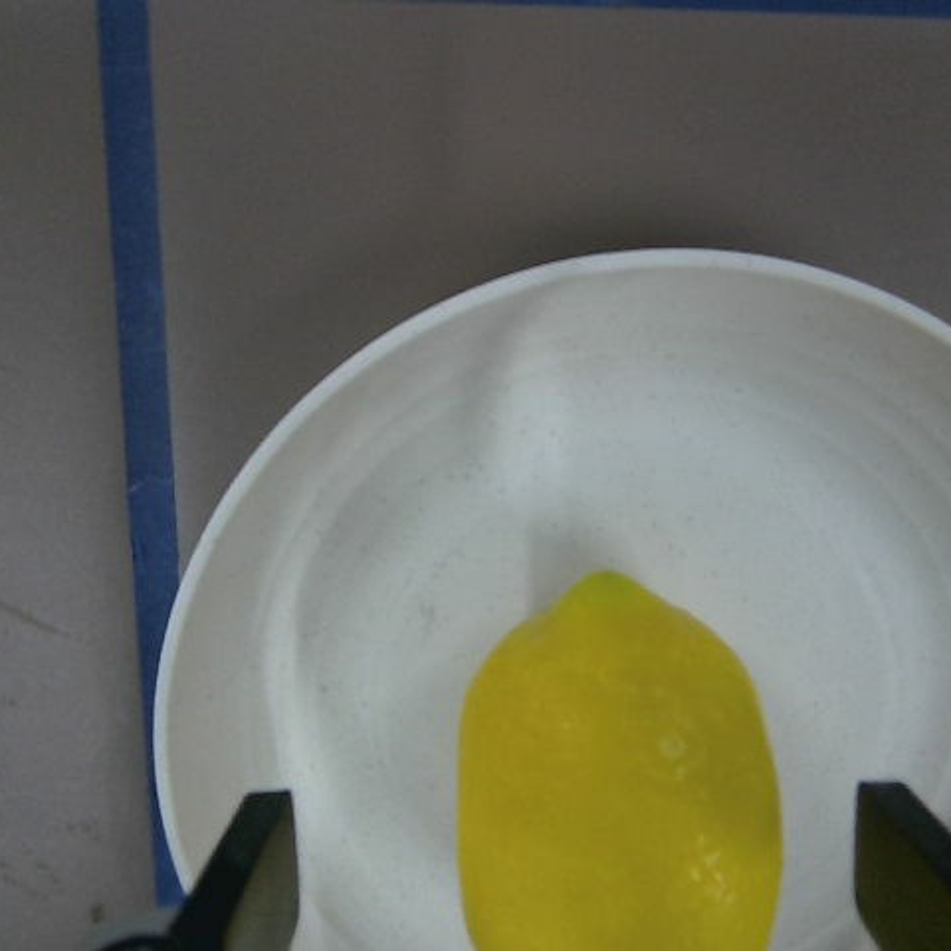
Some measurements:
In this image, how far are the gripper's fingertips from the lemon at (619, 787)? 17 millimetres
